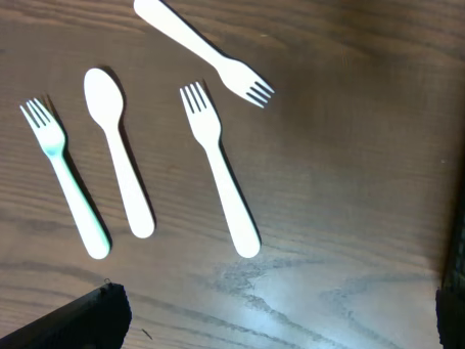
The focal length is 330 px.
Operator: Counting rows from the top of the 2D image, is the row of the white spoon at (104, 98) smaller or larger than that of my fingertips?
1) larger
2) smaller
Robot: 2
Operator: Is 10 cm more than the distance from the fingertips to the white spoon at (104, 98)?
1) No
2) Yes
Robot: 1
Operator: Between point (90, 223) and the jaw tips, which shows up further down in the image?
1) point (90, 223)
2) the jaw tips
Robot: 2
